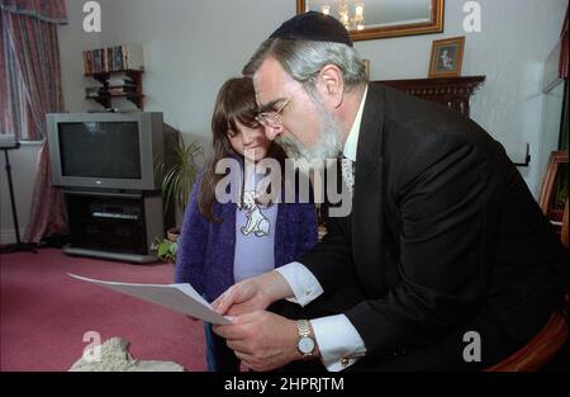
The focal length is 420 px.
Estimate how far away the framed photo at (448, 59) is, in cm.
242.2
